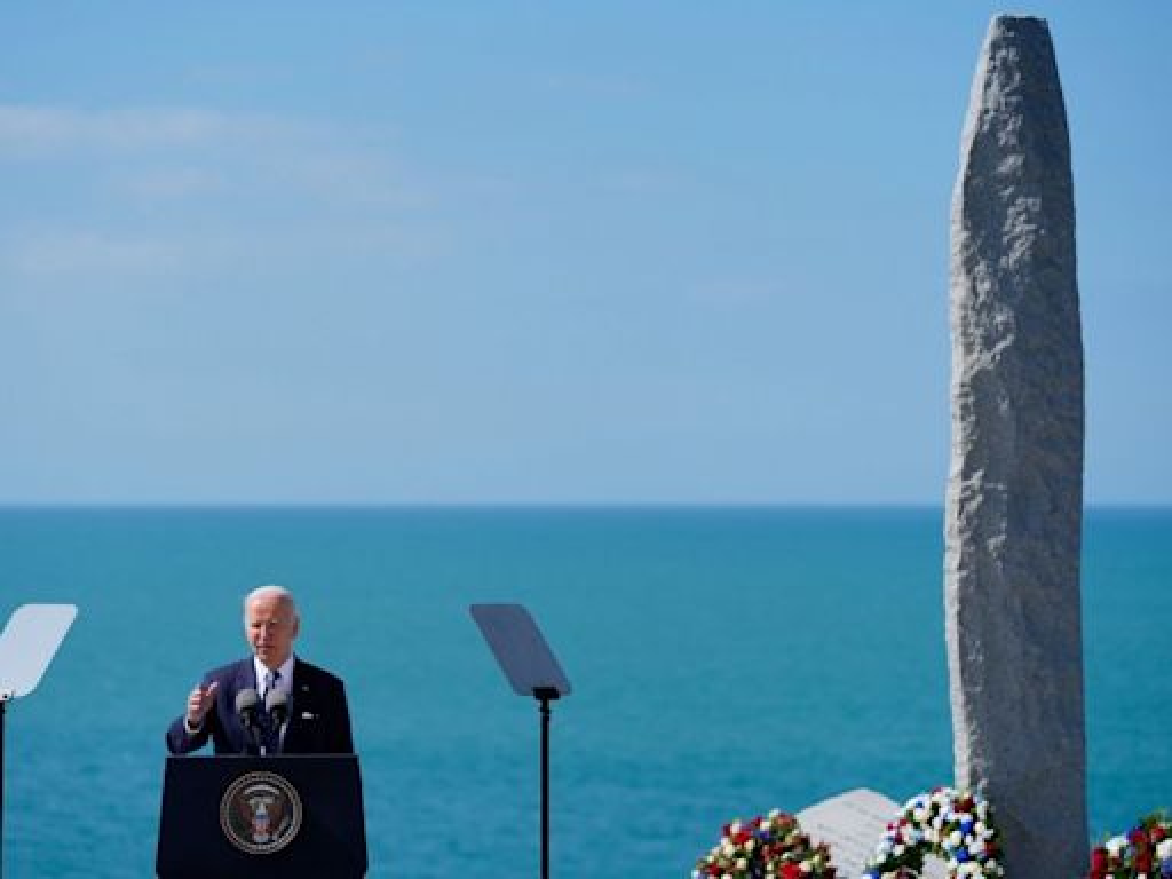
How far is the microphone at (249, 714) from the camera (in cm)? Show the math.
Edge pixels: (251, 688), (250, 746)
Real span across the view ~ 19.1 cm
Span in pixels = sqrt((251 - 250)**2 + (746 - 688)**2) = 58 px
Focal length ~ 4790 px
Distance = focal length * real span / span in pixels = 4790 * 19.1 / 58 = 1577.4 cm
